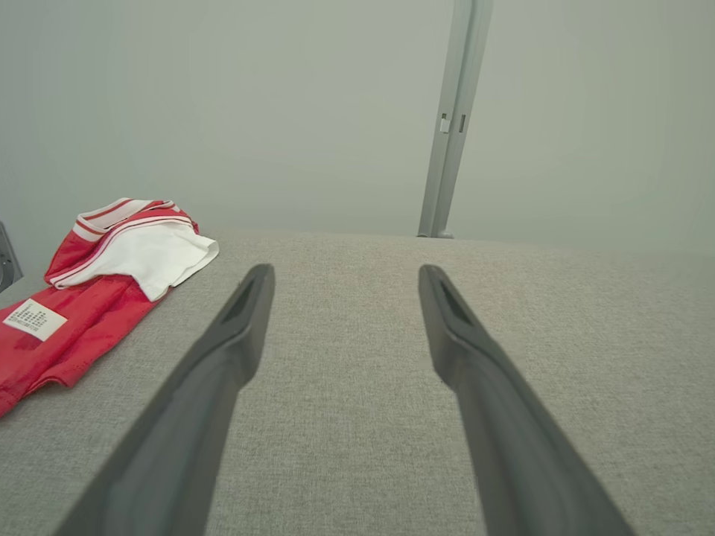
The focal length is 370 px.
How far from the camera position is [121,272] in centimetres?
31.3

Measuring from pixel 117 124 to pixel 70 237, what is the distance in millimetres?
470

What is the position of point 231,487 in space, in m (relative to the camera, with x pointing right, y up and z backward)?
(-0.071, -0.125, -0.202)

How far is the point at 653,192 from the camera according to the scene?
853mm

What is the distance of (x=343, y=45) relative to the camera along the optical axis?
2.161ft

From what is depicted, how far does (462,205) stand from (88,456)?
79.8cm

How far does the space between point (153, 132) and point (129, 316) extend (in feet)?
1.86

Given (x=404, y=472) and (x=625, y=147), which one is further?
(x=625, y=147)

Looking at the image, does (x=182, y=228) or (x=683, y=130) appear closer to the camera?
(x=182, y=228)

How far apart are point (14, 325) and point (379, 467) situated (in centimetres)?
27.2

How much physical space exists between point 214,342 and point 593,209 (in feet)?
3.26

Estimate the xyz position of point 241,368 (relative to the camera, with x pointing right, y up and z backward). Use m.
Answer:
(-0.025, -0.022, -0.078)

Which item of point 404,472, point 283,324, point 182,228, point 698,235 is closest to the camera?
point 404,472

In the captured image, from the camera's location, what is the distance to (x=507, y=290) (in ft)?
1.29

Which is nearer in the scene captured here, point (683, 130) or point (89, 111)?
point (89, 111)

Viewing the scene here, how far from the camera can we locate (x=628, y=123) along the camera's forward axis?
772 mm

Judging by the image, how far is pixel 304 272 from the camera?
1.292ft

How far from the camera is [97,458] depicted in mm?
204

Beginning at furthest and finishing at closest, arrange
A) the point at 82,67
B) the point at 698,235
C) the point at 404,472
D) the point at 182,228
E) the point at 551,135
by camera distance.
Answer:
1. the point at 698,235
2. the point at 551,135
3. the point at 82,67
4. the point at 182,228
5. the point at 404,472

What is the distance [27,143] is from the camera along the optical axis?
2.271 feet

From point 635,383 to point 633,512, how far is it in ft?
0.37

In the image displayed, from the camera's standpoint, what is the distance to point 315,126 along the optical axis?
2.382 feet

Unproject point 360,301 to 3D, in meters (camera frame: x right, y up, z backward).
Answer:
(0.003, -0.032, -0.352)
